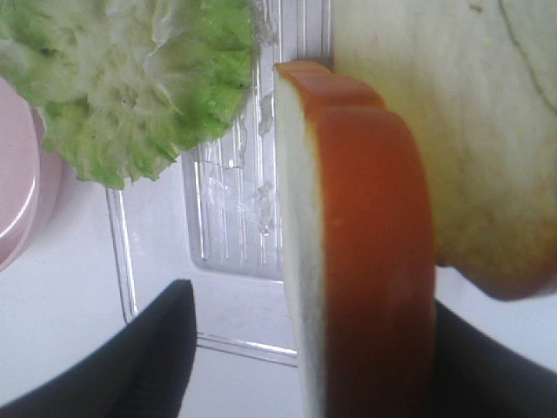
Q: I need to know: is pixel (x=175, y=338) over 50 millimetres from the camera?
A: Yes
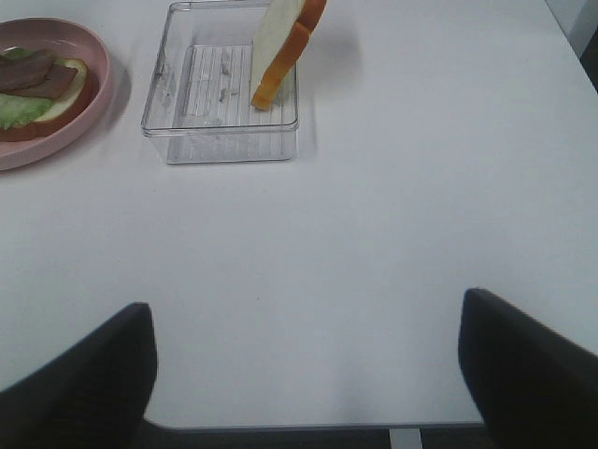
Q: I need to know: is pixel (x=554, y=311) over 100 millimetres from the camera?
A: Yes
